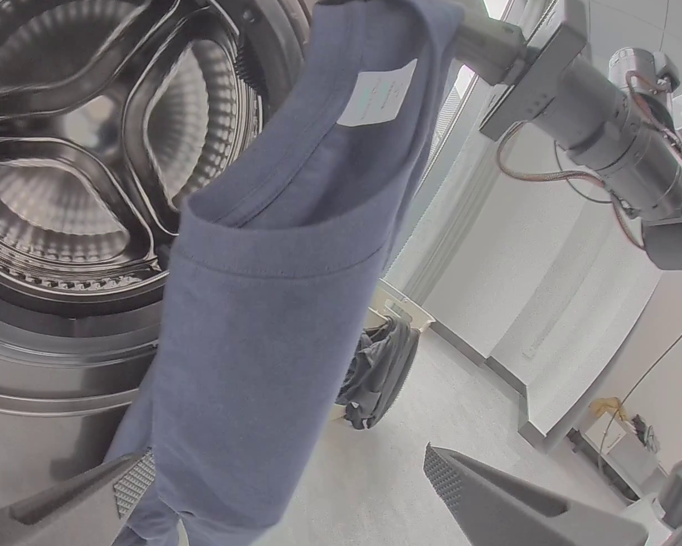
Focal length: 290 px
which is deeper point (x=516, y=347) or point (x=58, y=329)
point (x=516, y=347)
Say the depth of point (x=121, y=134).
about 0.320 m
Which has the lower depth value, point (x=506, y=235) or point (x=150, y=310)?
point (x=150, y=310)
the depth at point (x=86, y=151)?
about 0.298 m
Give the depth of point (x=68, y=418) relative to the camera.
about 0.171 m
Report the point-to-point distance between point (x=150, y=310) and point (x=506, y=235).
about 2.433 m
